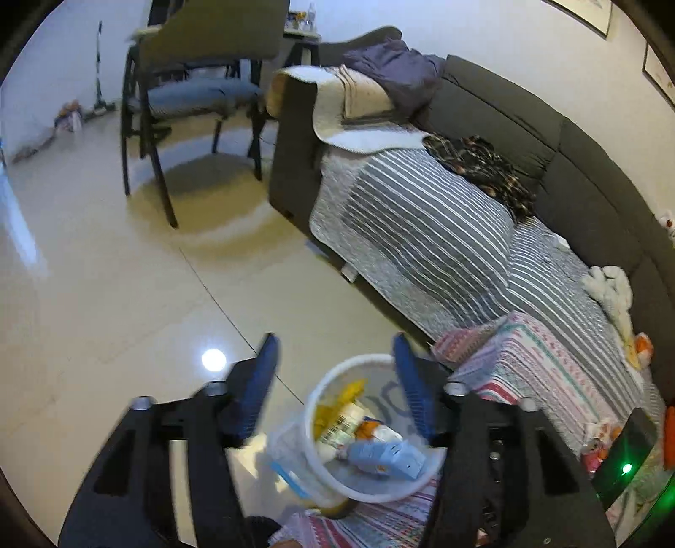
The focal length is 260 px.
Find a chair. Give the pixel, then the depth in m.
(x=198, y=84), 0.63m
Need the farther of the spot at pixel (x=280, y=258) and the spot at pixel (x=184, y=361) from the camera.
the spot at pixel (x=280, y=258)
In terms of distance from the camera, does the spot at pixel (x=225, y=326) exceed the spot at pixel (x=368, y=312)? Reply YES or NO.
NO
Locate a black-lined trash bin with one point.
I can't find the black-lined trash bin in this picture.
